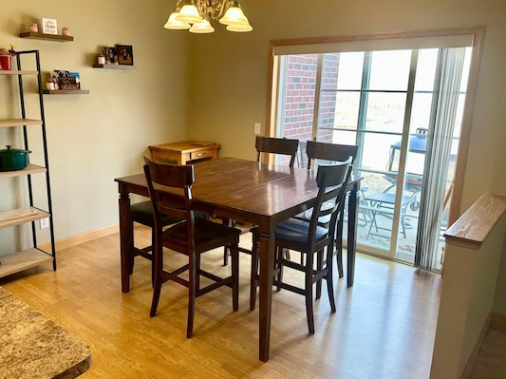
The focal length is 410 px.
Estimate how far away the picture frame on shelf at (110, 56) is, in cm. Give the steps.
Edges: (110, 46), (110, 63)
Physical size: about 16.5 cm
Size in the image = 63 - 46 = 17 px
Distance = focal length * physical size / size in the image = 410 * 16.5 / 17 = 397.9 cm
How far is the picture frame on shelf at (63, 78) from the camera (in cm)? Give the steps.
Edges: (51, 79), (80, 80)
Physical size: about 24.9 cm
Size in the image = sqrt((80 - 51)^2 + (80 - 79)^2) = 29 px
Distance = focal length * physical size / size in the image = 410 * 24.9 / 29 = 352.0 cm
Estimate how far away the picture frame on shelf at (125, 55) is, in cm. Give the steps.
Edges: (124, 44), (124, 65)
Physical size: about 20.6 cm
Size in the image = 65 - 44 = 21 px
Distance = focal length * physical size / size in the image = 410 * 20.6 / 21 = 402.2 cm
